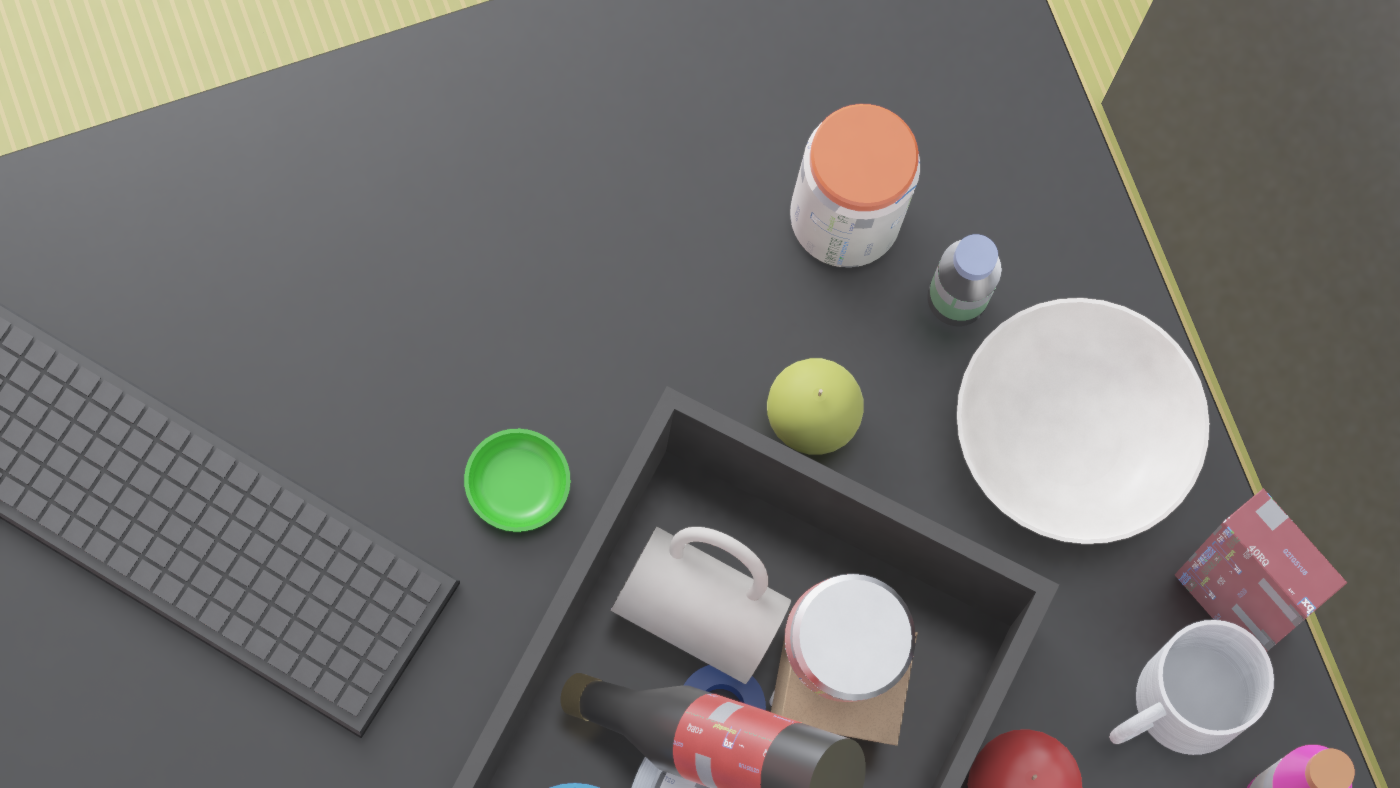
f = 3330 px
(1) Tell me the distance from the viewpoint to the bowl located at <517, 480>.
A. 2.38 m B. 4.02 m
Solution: A
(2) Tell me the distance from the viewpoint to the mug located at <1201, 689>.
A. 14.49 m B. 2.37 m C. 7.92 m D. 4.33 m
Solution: B
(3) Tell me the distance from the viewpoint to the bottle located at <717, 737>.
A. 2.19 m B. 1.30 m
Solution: A
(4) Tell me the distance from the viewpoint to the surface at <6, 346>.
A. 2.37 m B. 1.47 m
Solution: A
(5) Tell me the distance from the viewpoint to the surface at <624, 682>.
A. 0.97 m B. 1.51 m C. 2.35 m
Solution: C
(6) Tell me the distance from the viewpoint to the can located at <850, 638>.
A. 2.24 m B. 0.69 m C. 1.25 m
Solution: A
